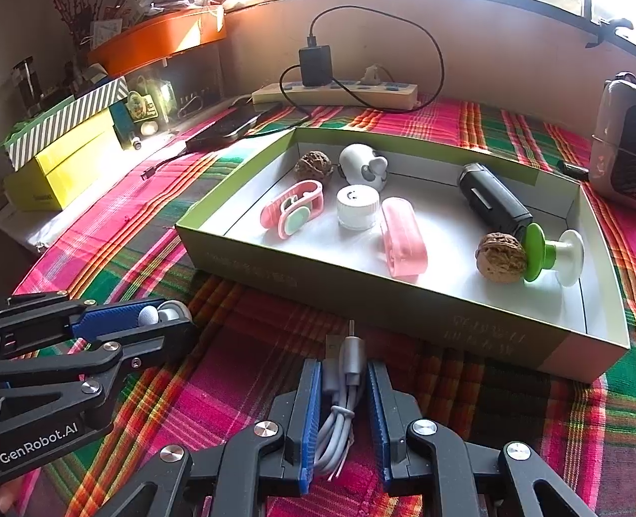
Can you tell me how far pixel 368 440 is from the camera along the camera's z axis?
0.347 ft

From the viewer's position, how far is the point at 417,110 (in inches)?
14.95

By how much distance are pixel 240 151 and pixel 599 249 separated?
332 millimetres

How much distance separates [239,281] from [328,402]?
8.9cm

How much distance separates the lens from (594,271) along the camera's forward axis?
0.415 ft

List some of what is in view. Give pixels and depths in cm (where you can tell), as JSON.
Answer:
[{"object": "white ribbed cap", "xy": [356, 206], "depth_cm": 18.3}, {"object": "bundled white cable", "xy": [340, 406]}, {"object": "green-and-white spool", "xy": [553, 253], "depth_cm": 13.2}, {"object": "shallow green-sided box", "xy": [252, 266], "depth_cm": 15.4}, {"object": "matte black cylinder", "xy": [493, 198], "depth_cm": 17.0}, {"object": "pink silicone case", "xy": [403, 238], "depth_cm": 15.2}]

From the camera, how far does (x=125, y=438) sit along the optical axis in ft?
0.367

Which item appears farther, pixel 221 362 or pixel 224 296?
pixel 224 296

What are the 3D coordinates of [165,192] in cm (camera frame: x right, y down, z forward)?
(-15.5, -6.9, 28.3)

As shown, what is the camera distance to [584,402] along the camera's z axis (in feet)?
0.307

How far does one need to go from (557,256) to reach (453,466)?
13.6cm

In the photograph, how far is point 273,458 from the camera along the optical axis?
0.220 ft

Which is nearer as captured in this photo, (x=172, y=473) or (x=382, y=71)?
(x=172, y=473)

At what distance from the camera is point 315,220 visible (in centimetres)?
20.8

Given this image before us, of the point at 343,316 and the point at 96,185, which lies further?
the point at 96,185

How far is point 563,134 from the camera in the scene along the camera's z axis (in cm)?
34.2

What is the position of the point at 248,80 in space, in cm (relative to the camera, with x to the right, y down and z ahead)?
(-15.0, -37.5, 56.0)

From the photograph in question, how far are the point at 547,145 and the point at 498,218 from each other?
10.41 inches
